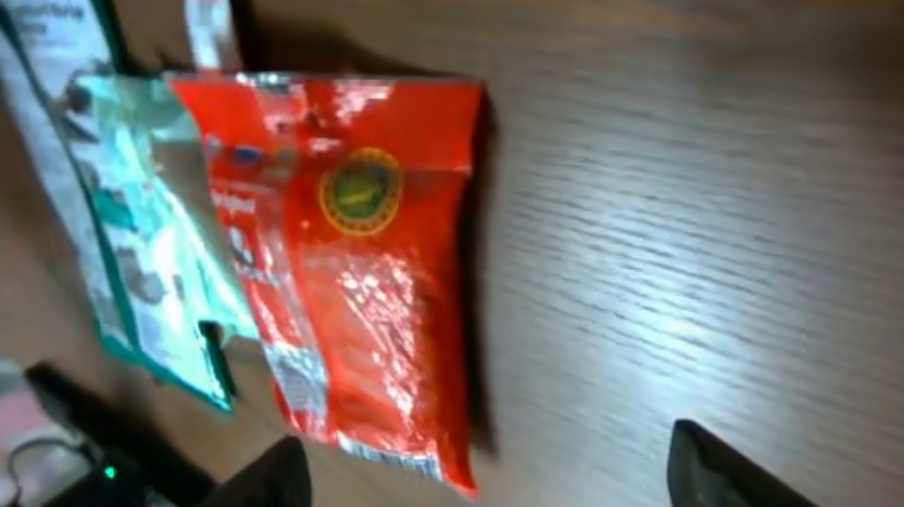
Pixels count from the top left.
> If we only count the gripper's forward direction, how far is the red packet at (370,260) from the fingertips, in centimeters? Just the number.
9.0
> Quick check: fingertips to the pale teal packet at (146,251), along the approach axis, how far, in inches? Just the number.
7.6
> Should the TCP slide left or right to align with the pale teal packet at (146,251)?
left
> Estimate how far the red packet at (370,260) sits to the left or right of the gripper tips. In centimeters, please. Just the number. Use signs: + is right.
-3.4
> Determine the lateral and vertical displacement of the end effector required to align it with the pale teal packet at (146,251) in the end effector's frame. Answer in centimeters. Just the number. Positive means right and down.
[-17.4, 3.7]
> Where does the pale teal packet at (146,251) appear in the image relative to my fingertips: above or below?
above
